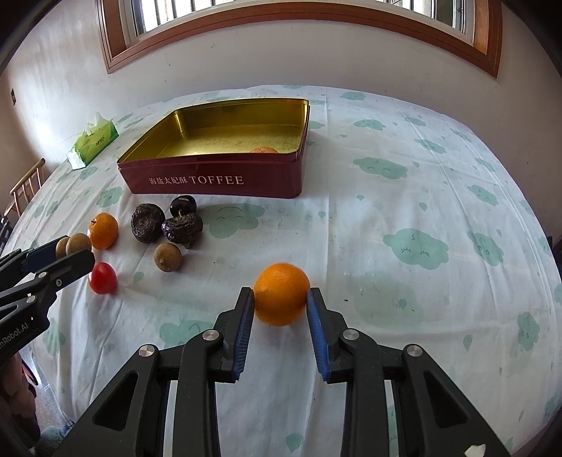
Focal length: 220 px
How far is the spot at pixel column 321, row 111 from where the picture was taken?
Roughly 36 centimeters.
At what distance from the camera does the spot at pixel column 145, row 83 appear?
Depth: 59 centimeters.
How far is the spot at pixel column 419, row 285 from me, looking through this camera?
Roughly 15 centimeters.
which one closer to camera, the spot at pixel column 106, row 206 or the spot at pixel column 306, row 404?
It's the spot at pixel column 306, row 404.
